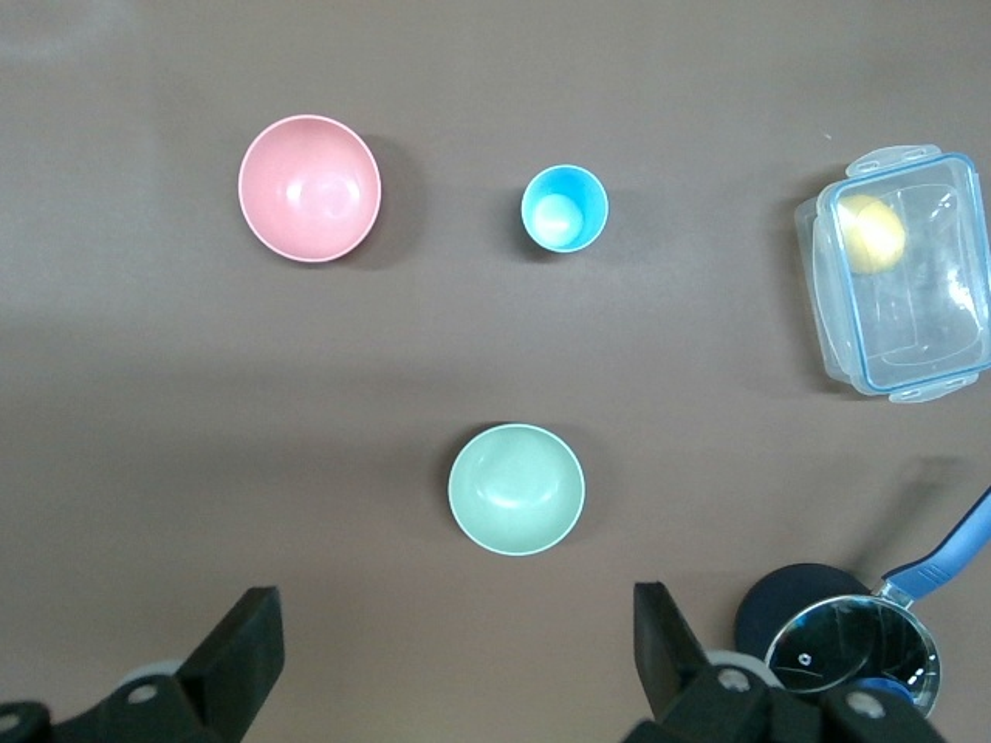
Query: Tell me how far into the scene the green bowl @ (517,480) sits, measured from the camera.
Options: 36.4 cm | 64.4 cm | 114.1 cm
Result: 64.4 cm
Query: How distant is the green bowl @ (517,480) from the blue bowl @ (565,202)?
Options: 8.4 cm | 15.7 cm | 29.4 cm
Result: 29.4 cm
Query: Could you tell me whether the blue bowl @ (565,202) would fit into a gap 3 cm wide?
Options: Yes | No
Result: No
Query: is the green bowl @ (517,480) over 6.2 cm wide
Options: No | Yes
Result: Yes
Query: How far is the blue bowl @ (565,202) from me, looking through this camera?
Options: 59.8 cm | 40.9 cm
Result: 59.8 cm
